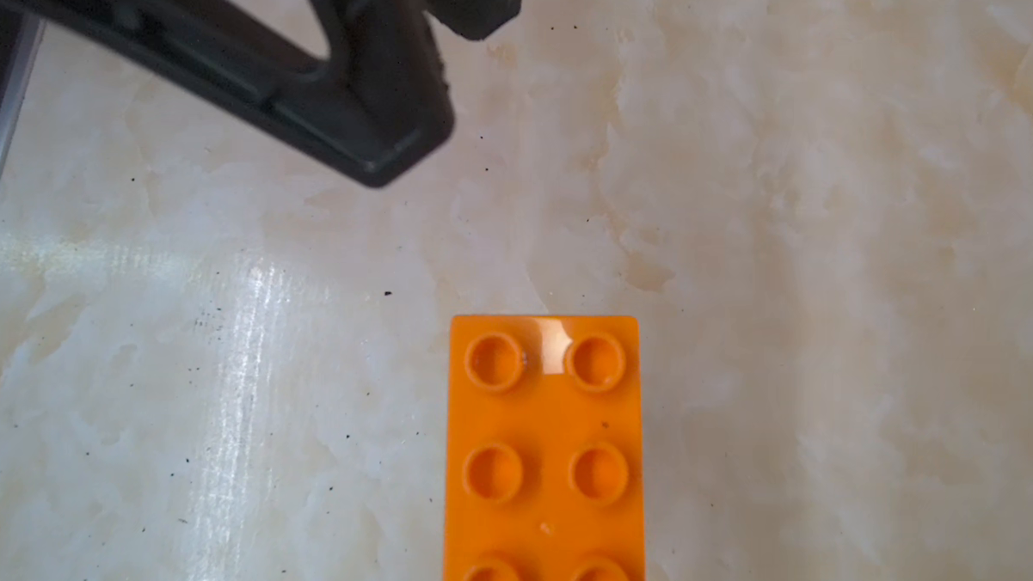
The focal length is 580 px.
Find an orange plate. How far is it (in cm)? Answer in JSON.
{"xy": [546, 559], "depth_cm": 8.6}
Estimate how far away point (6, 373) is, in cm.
22.5
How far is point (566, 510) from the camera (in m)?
0.087
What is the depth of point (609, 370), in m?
0.091
